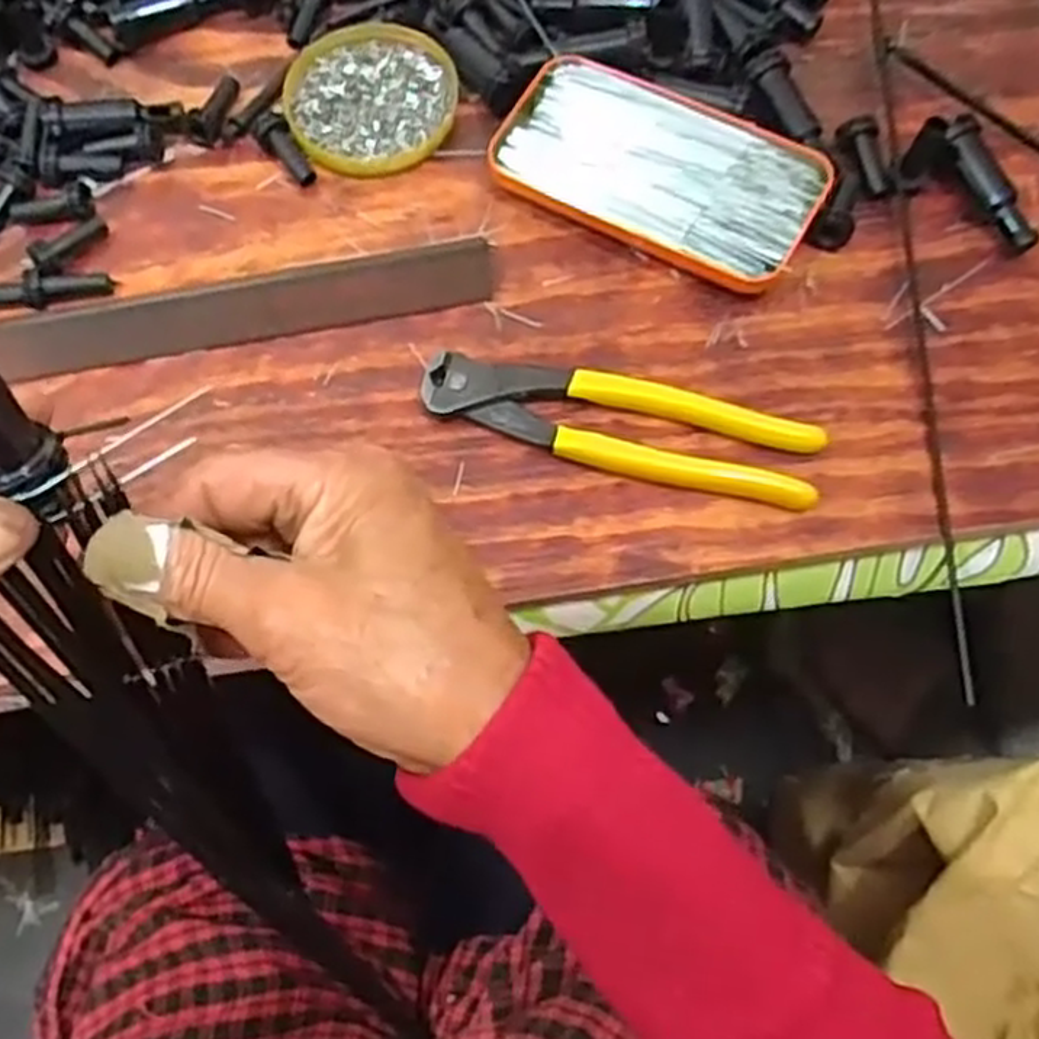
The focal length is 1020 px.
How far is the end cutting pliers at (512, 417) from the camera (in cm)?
43.1
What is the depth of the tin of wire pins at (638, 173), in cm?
46.7
